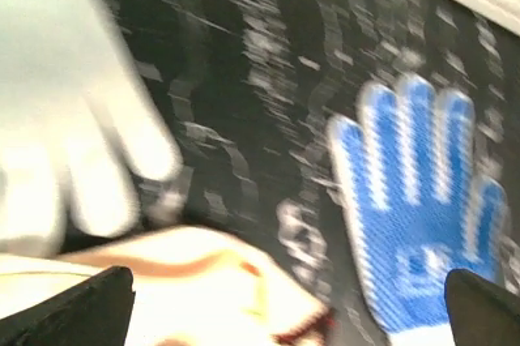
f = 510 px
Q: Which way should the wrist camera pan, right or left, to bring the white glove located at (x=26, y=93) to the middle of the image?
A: Left.
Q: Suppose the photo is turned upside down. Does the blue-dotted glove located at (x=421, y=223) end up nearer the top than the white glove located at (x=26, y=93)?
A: Yes.
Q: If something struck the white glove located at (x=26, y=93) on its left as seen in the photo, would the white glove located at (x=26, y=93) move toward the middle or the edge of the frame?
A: The middle.
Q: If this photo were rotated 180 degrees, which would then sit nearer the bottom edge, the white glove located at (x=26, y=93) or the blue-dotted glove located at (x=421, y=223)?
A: The white glove.
